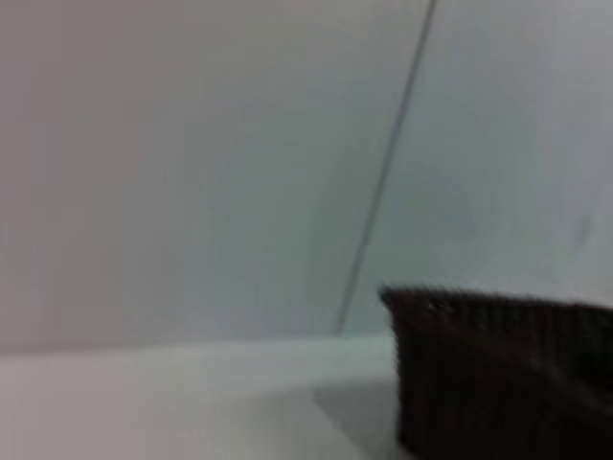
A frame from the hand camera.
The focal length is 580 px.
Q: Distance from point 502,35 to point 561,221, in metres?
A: about 0.256 m
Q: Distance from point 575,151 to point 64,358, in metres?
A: about 0.560 m
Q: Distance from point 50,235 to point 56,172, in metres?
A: about 0.044 m
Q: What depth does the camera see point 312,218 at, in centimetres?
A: about 50.4 cm
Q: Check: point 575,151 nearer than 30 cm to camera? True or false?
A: false
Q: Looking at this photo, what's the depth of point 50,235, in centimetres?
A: about 39.8 cm
